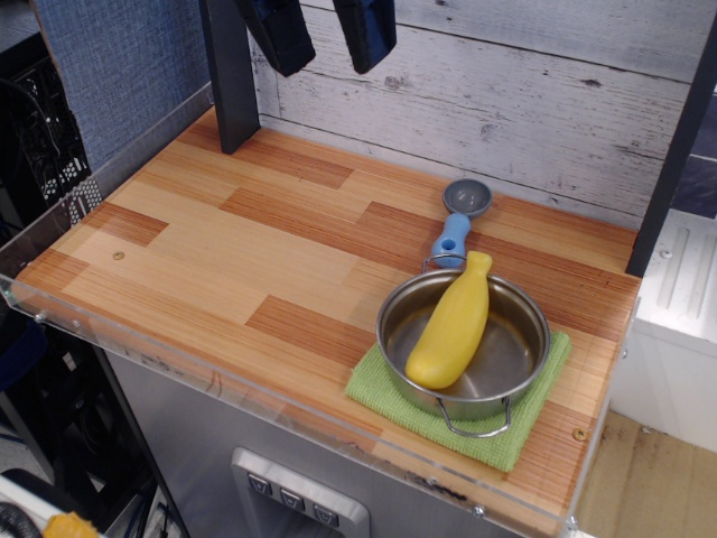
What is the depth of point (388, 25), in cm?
33.0
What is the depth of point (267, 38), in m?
0.35
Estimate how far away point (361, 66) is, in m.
0.33
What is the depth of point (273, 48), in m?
0.35
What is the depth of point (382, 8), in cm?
32.5
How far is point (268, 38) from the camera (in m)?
0.35
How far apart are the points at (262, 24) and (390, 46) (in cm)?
6.7
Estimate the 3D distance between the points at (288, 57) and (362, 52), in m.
0.06
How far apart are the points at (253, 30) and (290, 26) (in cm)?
2.1
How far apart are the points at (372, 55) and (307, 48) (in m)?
0.06
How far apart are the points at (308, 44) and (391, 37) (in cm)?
5.9
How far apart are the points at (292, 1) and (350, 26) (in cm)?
6.3
